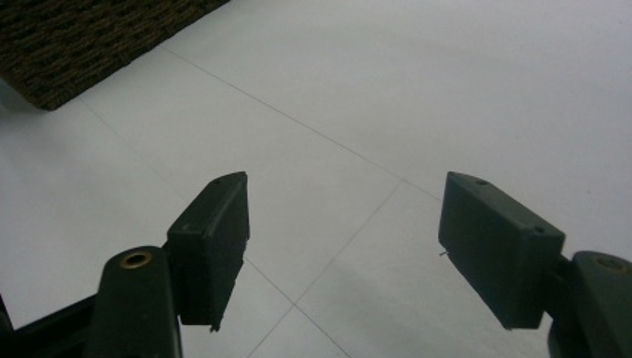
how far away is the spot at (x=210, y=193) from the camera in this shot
8.8cm
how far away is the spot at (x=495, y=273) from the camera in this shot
7.6cm
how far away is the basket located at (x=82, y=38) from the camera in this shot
27.9cm
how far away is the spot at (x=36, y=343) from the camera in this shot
6.0cm
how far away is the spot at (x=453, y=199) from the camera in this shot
9.3cm
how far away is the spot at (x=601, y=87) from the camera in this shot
20.6cm
